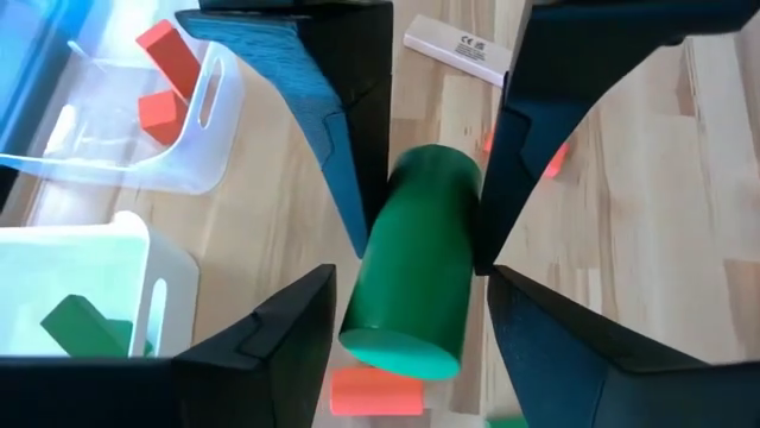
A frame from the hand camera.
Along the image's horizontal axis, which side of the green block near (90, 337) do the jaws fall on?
Right
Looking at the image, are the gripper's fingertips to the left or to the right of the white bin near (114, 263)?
Right
